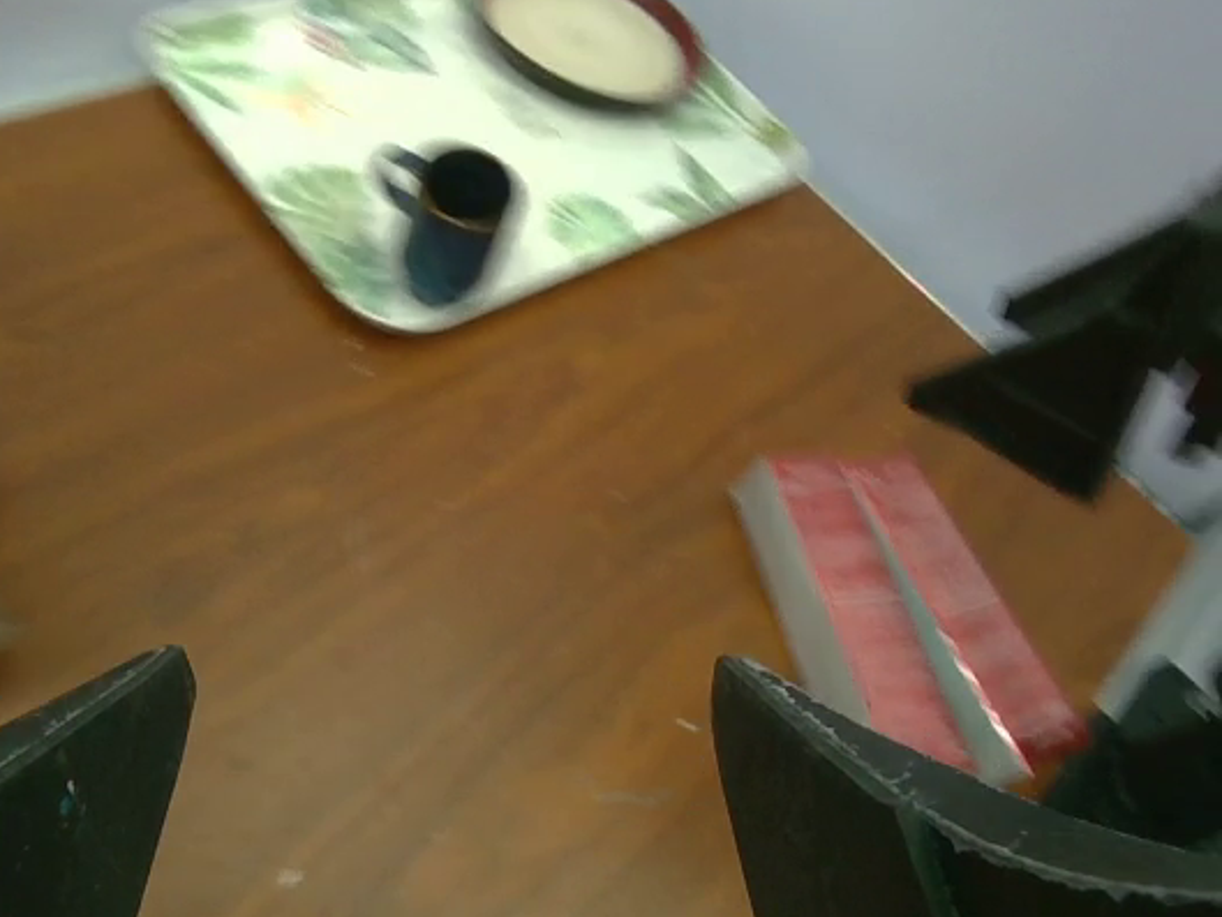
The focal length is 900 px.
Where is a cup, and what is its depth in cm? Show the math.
Position in the image: (460, 202)
Edge pixels: (444, 151), (444, 303)
Size in the image = 303 - 151 = 152 px
Actual size: about 8.7 cm
Distance from the camera = focal length * actual size / size in the image = 900 * 8.7 / 152 = 51.5 cm
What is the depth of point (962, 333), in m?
0.71
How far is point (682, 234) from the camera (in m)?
0.67
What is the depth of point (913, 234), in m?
0.76
